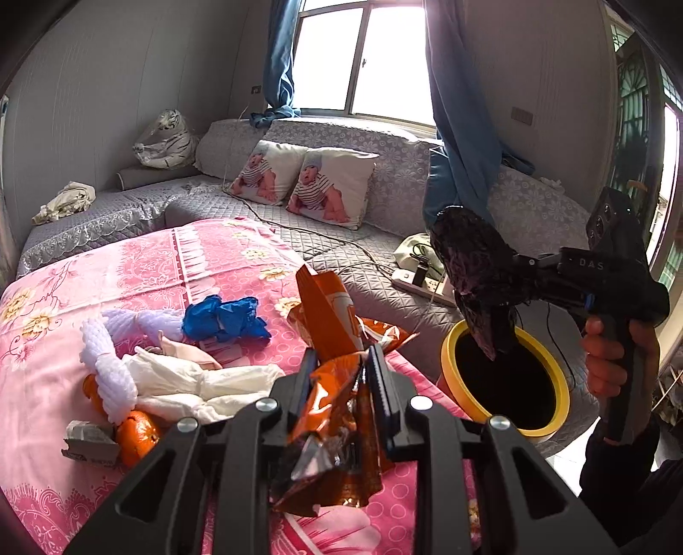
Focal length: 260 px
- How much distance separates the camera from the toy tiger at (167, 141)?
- About 1.519 m.
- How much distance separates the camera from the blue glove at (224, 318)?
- About 0.285 m.
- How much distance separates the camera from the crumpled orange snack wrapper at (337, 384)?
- About 0.097 m.
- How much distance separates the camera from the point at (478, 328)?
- About 0.233 m.
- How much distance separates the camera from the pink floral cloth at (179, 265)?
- About 0.410 m.
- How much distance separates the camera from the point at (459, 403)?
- About 0.316 m.
